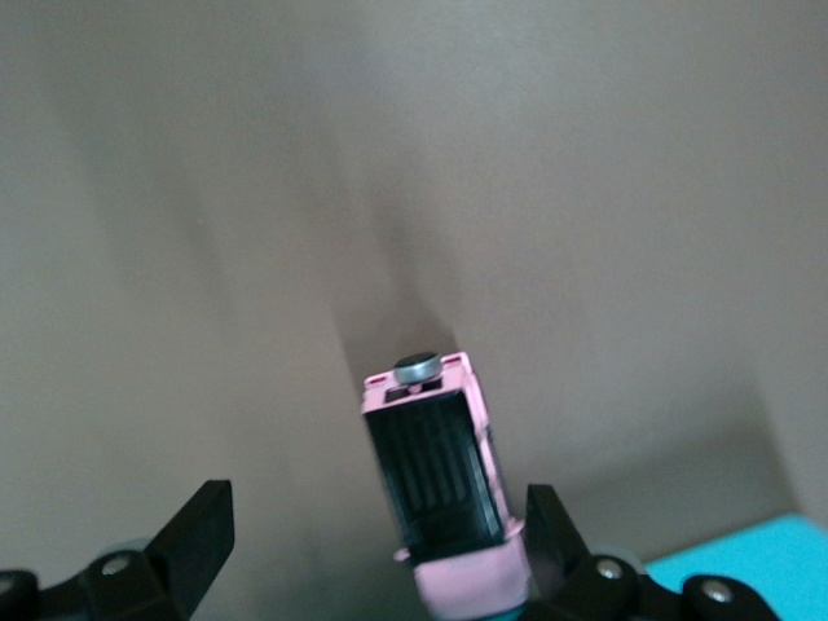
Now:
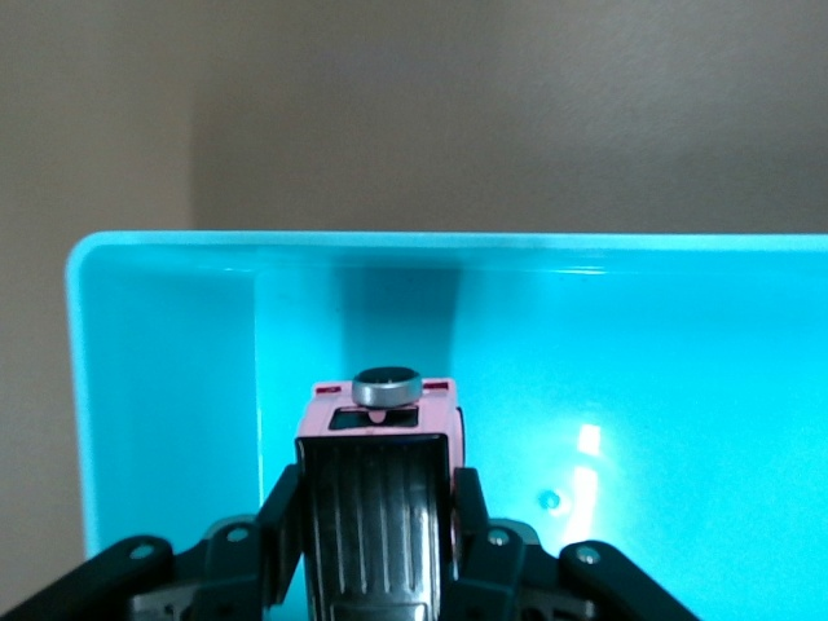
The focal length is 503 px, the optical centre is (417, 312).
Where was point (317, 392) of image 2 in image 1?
moved
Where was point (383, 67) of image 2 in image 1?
[309, 518]
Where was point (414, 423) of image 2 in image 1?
moved
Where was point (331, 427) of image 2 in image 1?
moved
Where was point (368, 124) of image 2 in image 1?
[317, 565]
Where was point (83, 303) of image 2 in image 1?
out of view
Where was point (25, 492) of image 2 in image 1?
out of view
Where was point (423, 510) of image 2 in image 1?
moved
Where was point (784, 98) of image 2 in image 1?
[638, 432]
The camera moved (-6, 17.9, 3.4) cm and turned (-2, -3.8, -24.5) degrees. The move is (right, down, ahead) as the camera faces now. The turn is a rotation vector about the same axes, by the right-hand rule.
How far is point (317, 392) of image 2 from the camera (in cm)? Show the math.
In image 1: it moved, so can't triangulate
Depth by eye ~ 16.9 cm
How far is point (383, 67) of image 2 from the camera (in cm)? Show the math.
In image 1: (309, 518)
Lens distortion: small
Corrected for the turn = (309, 518) rotated by (2, 3.8, 24.5) degrees = (274, 441)
Shift in y = 441 - 67 = 374 px
Pixels from centre = 441 - 312 = 129 px
Depth = (focal length * move down - pixels from centre * move ahead) / shift = (503 * 17.9 - 129 * 3.4) / 374 = (9003.7 - 438.6) / 374 = 8565.1 / 374 = 22.9 cm
